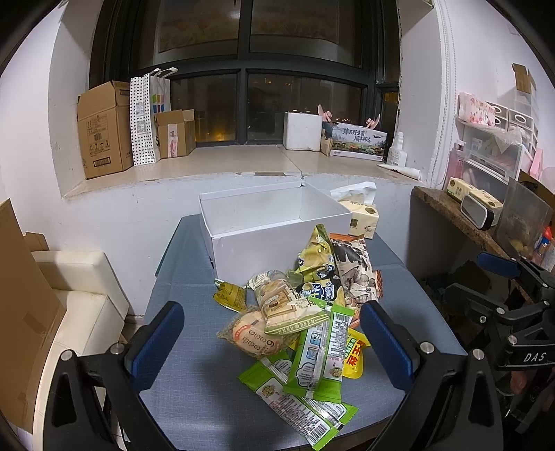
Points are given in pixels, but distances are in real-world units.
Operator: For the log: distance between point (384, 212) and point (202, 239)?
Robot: About 64 centimetres.
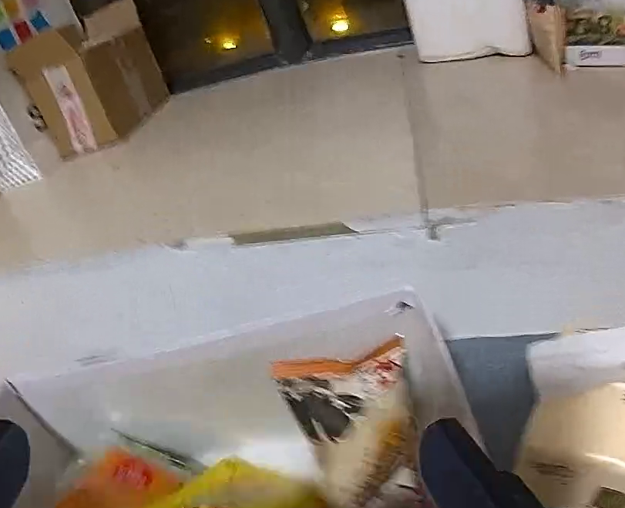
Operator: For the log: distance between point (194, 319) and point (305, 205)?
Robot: About 14 centimetres.
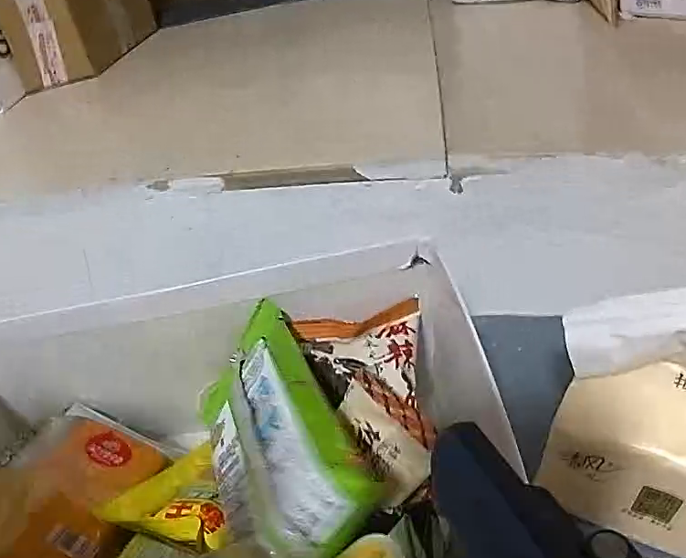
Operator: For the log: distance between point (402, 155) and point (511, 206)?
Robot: About 7 centimetres.
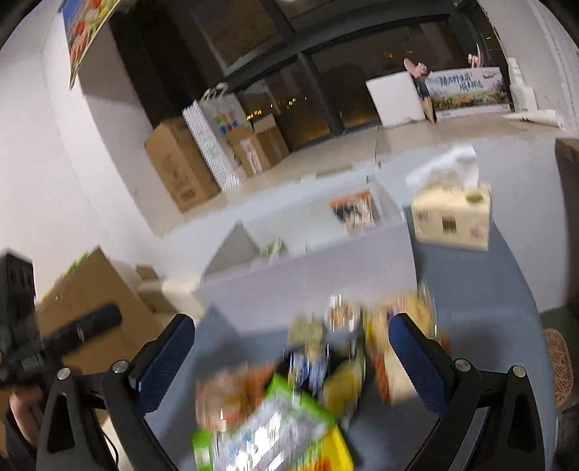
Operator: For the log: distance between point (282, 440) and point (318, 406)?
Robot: About 5 centimetres.
